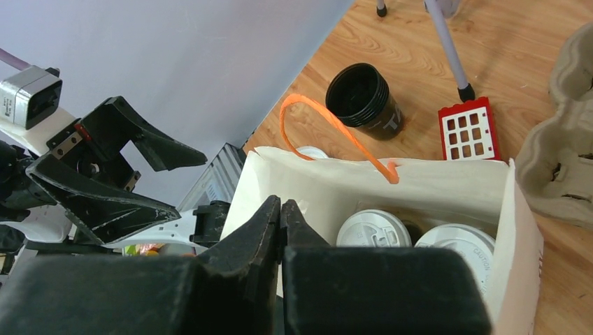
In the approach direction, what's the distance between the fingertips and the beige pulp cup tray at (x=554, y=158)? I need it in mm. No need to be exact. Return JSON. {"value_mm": 131}
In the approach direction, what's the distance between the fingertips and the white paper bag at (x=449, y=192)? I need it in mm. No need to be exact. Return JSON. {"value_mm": 60}
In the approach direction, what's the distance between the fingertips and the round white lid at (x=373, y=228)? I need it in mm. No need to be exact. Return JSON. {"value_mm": 86}
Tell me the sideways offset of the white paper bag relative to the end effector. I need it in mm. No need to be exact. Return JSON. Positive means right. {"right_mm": 135}
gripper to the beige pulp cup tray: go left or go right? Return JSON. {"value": "right"}
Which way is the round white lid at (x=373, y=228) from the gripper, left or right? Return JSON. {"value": "right"}
